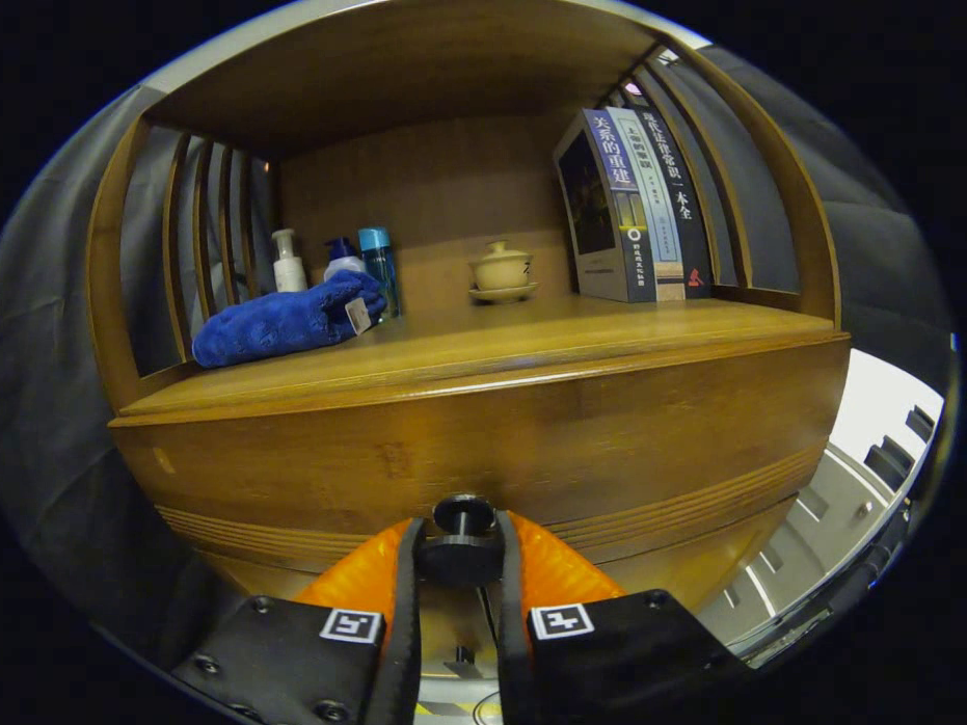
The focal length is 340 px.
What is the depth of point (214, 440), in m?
0.158
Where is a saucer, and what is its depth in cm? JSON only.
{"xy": [505, 294], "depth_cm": 38.2}
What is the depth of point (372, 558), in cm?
10.3
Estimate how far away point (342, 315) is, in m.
0.281
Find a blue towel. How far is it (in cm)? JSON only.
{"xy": [283, 323], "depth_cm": 24.3}
